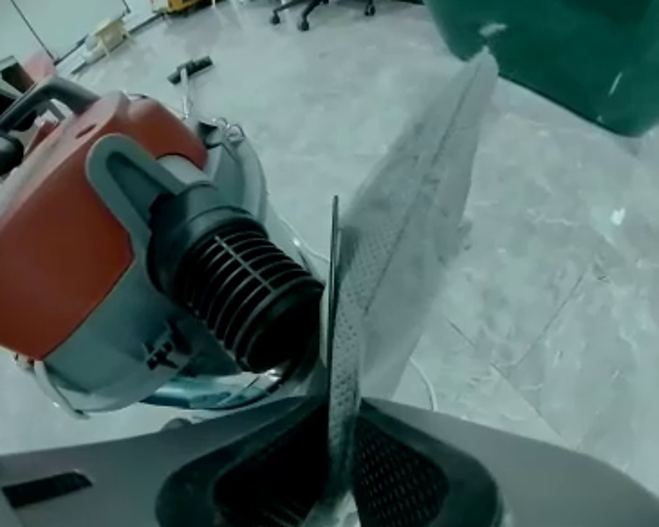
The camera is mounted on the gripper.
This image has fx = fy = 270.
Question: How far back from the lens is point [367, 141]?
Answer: 70.4 centimeters

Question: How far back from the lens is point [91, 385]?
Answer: 14.0 centimeters

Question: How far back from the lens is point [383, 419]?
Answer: 8.2 centimeters

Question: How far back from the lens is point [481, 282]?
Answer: 47.3 centimeters

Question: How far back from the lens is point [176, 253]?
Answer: 10.8 centimeters

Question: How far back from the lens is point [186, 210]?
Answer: 11.8 centimeters

